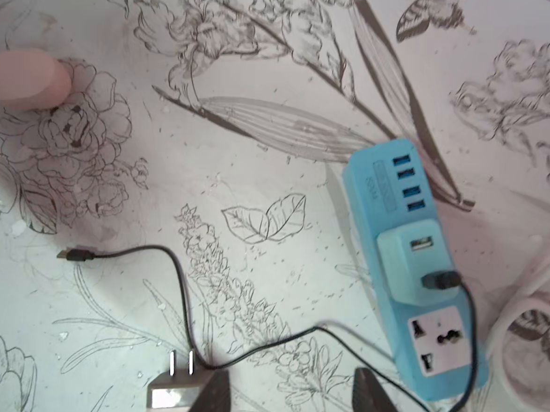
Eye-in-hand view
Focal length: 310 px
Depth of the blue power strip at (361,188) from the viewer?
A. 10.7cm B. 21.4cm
B.
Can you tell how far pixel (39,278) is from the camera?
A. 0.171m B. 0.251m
B.
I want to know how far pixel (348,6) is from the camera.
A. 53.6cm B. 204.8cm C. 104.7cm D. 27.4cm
D.
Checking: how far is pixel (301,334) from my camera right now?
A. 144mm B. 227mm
B.
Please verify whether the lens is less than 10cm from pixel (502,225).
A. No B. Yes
A.
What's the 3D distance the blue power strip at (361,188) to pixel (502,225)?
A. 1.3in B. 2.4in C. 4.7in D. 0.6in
C.
